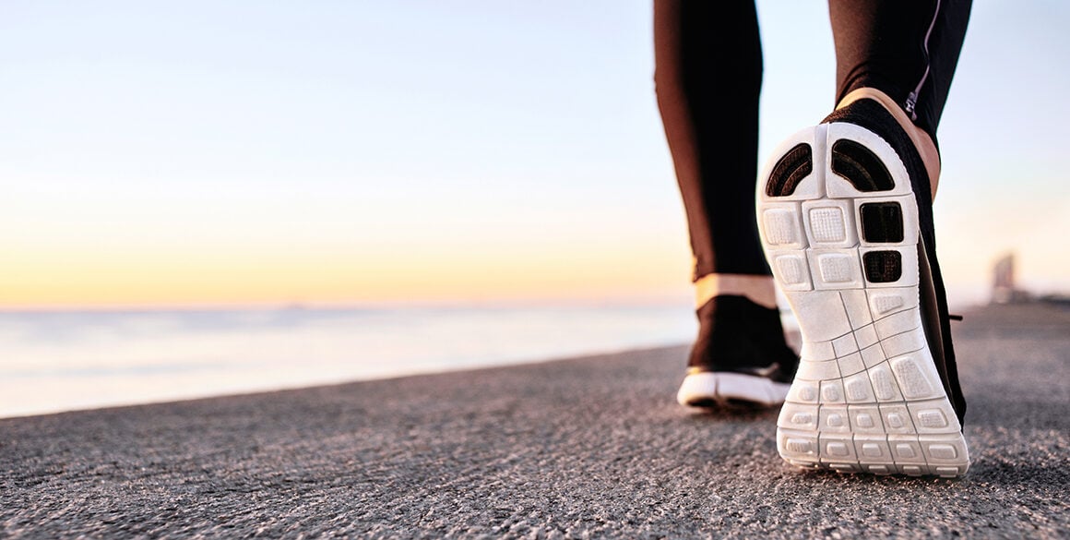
What is the distance between the camera and the sneaker at (863, 301) (m)?
=> I'd say 0.559 m.
In the actual world, pixel (826, 374) is how far from the sneaker at (863, 301) (m)?
=> 0.047 m or so.
Estimate how far from the lens pixel (921, 433) is. [m]
=> It's 0.552 m away.
